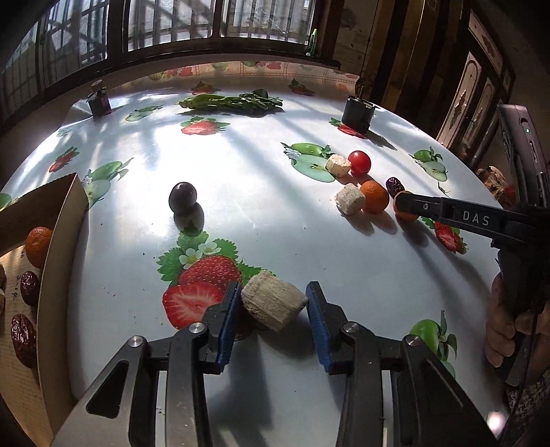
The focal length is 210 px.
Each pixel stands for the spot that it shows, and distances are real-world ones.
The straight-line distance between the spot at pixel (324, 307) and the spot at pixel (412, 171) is 30.5 cm.
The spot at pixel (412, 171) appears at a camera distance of 28.0 cm.
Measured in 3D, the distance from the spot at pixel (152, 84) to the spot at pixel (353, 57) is 125.7 cm.
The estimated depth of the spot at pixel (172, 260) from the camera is 13.4 cm.
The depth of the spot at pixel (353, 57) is 95.8 cm.
